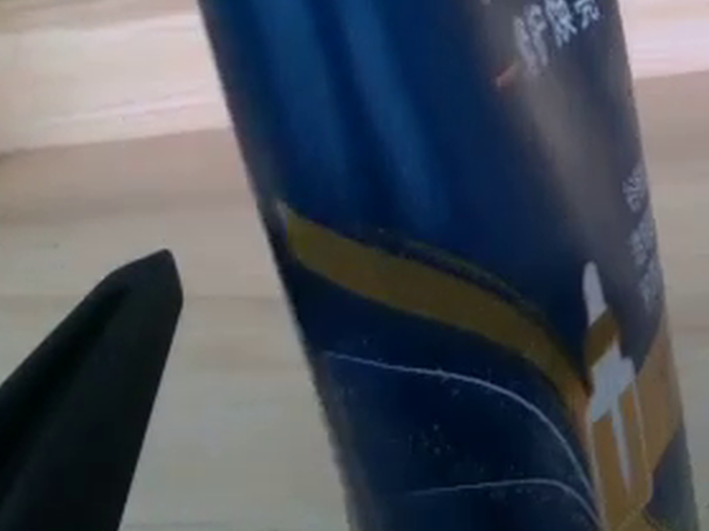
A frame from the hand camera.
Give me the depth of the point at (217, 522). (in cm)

22.2 centimetres

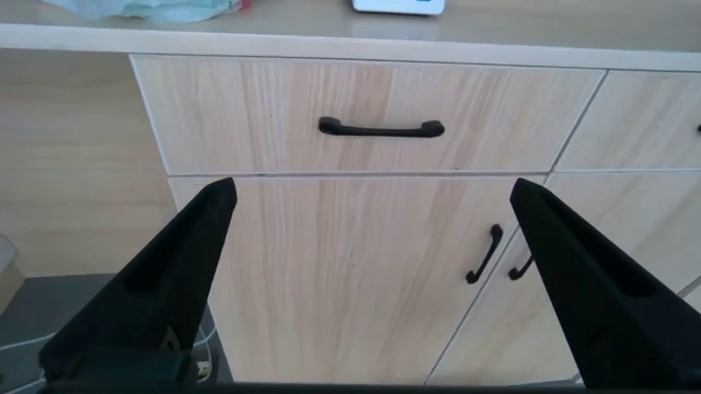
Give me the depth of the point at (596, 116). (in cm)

41.2 centimetres

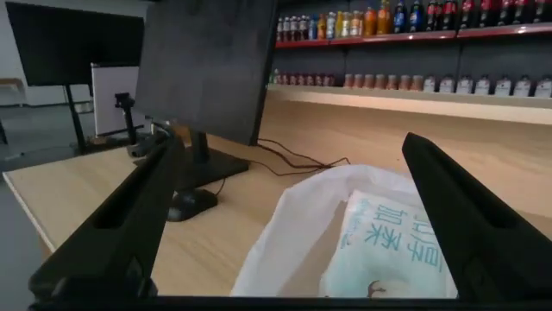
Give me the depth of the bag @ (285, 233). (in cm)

23.6 centimetres

